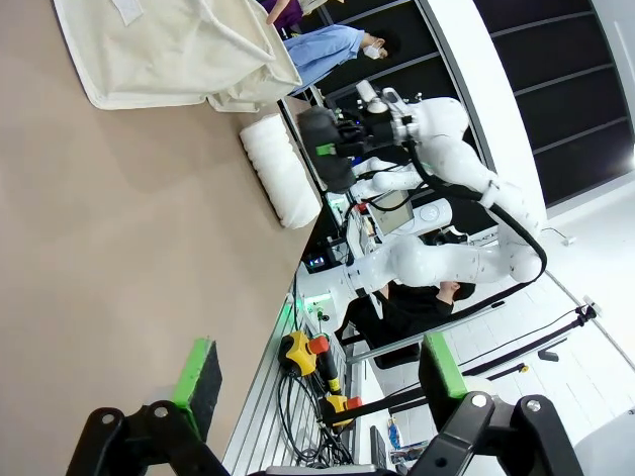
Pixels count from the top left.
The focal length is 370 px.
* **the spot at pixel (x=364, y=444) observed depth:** 0.95 m
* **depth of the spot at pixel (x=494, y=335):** 2.93 m
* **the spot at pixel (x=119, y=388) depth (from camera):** 0.21 m
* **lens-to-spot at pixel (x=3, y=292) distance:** 0.15 m
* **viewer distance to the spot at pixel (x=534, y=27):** 3.30 m
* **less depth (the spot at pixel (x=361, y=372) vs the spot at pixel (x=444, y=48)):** The spot at pixel (x=361, y=372)
